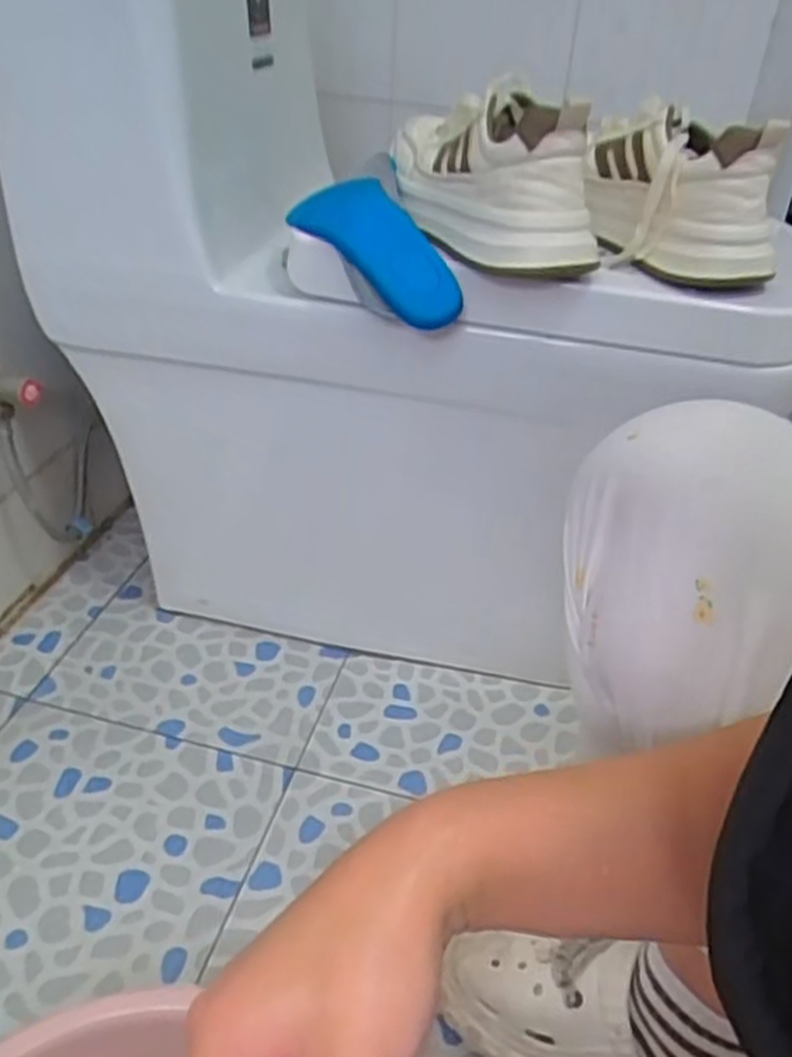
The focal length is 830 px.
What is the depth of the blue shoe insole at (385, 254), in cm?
68.1
